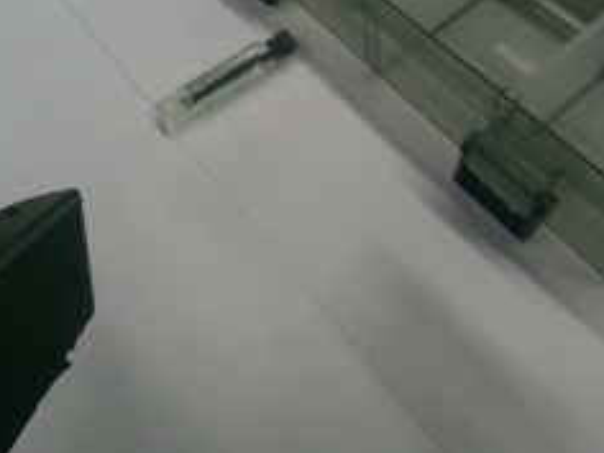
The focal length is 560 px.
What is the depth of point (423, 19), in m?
0.176
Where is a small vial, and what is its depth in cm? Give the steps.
Position in the image: (231, 75)
Endpoints: (159, 120), (292, 38)
Span in pixels = √((292 - 159)² + (120 - 38)²) = 156 px
Actual span ≈ 5.2 cm
Depth = focal length × actual span / span in pixels = 560 × 5.2 / 156 = 18.7 cm
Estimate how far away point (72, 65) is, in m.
0.204
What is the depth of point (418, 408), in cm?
14.2
